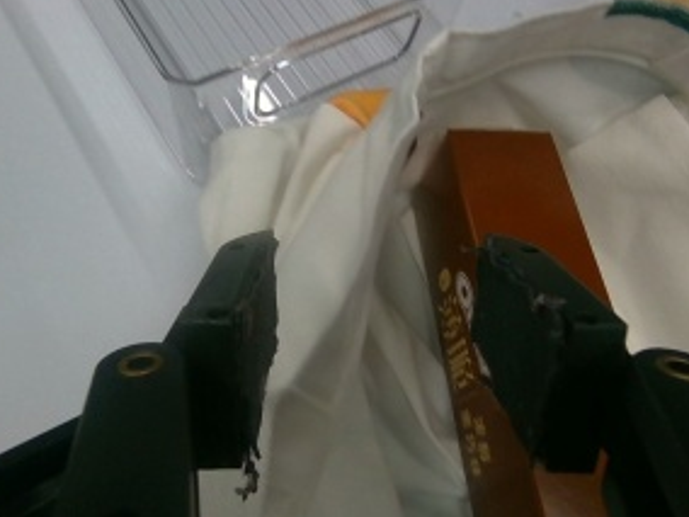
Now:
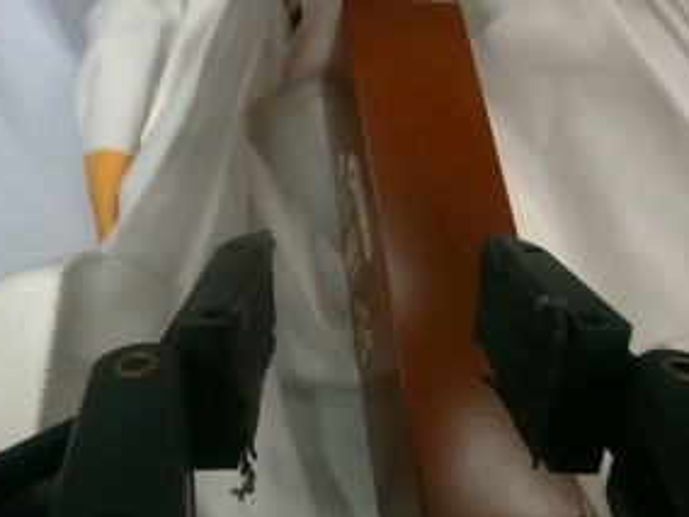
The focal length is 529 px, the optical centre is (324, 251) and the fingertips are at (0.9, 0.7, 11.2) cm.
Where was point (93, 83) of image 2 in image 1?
[222, 204]
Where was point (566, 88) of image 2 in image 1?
[650, 208]
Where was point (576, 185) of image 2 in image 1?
[662, 296]
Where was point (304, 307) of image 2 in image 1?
[412, 417]
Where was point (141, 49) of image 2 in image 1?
[266, 173]
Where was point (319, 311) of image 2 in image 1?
[426, 422]
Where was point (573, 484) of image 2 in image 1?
out of view
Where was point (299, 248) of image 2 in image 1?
[404, 361]
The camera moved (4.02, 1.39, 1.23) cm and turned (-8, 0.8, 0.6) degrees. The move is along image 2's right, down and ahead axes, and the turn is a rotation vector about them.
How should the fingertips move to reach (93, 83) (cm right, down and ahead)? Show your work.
In image 1: (222, 204)
Lens distortion: small
With the camera's turn undone = (222, 204) rotated by (8, -0.8, -0.6) degrees = (211, 129)
Parallax in x = 211 - 93 = 118 px
Pixels from centre = 211 - 324 = -113 px
Depth = (focal length × move right - pixels from centre × move ahead) / parallax = (529 × 4.02 - (-113) × 1.23) / 118 = (2126.58 - (-138.99)) / 118 = 2265.57 / 118 = 19.2 cm
Right of the camera = (x - centre x) × depth / focal length = (93 - 324) × 19.2 / 529 = -8.4 cm
Down from the camera = (y - centre y) × depth / focal length = (83 - 251) × 19.2 / 529 = -6.1 cm
From the fingertips = (right, down, depth) - fingertips = (-8.4, -6.1, 19.2) - (0.9, 0.7, 11.2) = (-9.3, -6.8, 8.0) cm
Between the fingers? no
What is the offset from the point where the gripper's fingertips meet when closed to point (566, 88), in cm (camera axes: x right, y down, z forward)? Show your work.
In image 1: (650, 208)
Lens distortion: small
With the camera's turn undone = (650, 208) rotated by (8, -0.8, -0.6) degrees = (646, 130)
Parallax in x = 646 - 566 = 80 px
Pixels from centre = 646 - 324 = 322 px
Depth = (focal length × move right - pixels from centre × move ahead) / parallax = (529 × 4.02 - 322 × 1.23) / 80 = (2126.58 - 396.06) / 80 = 1730.52 / 80 = 21.6 cm
Right of the camera = (x - centre x) × depth / focal length = (566 - 324) × 21.6 / 529 = 9.9 cm
Down from the camera = (y - centre y) × depth / focal length = (88 - 251) × 21.6 / 529 = -6.7 cm
From the fingertips = (right, down, depth) - fingertips = (9.9, -6.7, 21.6) - (0.9, 0.7, 11.2) = (9.0, -7.4, 10.4) cm
Between the fingers? no
